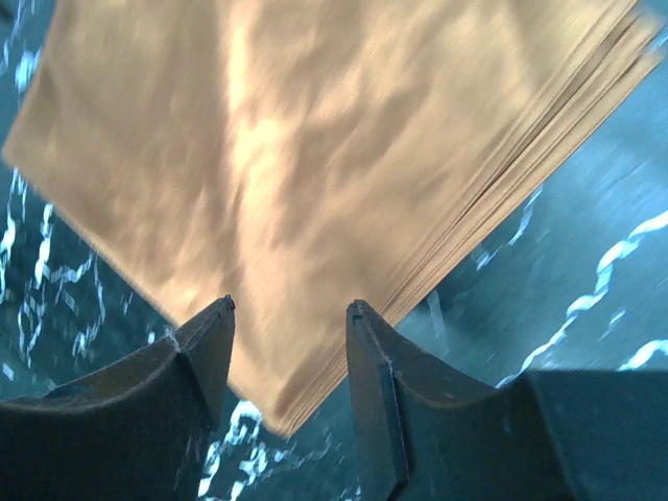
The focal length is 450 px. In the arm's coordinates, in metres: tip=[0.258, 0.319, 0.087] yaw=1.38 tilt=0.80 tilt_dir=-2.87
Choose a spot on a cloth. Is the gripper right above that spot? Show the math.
Cloth: pixel (282, 148)
Going straight down, the gripper lands at: (353, 268)
Error right in the picture ~ -0.036 m
Error up in the picture ~ 0.056 m
Picture right, in the arm's axes = (cos(yaw), sin(yaw)) = (cos(1.38), sin(1.38)) = (0.190, 0.982)
Picture up, in the arm's axes = (-sin(yaw), cos(yaw)) = (-0.982, 0.190)
Move = error right * picture right + error up * picture up = -0.036 * (0.190, 0.982) + 0.056 * (-0.982, 0.190) = (-0.062, -0.025) m
Target = tip + move = (0.258, 0.319) + (-0.062, -0.025) = (0.196, 0.294) m
Distance to move = sqrt((-0.062)**2 + (-0.025)**2) = 0.067 m
Lined up (within 0.02 m)? 0.067 >= 0.02, so no
